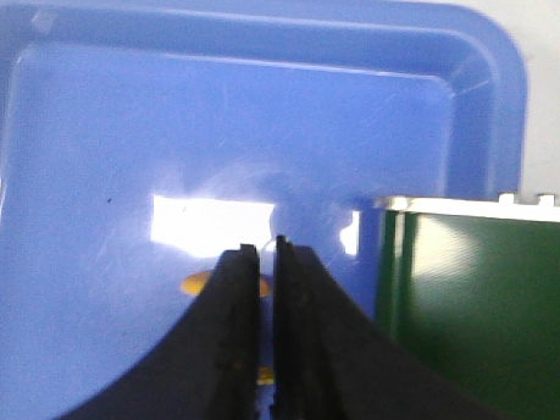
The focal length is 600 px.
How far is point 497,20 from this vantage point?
10.70 inches

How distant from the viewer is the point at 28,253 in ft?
0.922

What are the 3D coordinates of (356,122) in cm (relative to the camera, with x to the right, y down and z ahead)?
(3.5, -4.0, 27.3)

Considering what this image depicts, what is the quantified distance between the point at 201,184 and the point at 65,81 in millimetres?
82

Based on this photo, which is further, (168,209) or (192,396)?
(168,209)

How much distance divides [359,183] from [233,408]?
0.206 metres

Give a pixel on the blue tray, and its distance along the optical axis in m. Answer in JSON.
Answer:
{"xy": [56, 127], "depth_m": 0.280}

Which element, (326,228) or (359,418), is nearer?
(359,418)

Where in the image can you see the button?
(194,283)

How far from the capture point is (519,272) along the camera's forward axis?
0.691 ft

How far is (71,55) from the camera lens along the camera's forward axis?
27.8 centimetres

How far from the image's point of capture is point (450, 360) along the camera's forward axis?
212mm

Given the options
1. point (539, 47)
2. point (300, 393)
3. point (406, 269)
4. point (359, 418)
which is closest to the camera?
point (359, 418)

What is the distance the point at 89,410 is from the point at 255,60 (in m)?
0.227

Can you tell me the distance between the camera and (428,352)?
0.698 feet

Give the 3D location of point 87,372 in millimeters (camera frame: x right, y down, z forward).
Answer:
(-88, 74, 281)

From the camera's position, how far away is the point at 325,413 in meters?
0.075

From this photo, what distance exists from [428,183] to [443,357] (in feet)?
0.279

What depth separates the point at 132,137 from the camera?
0.279 m
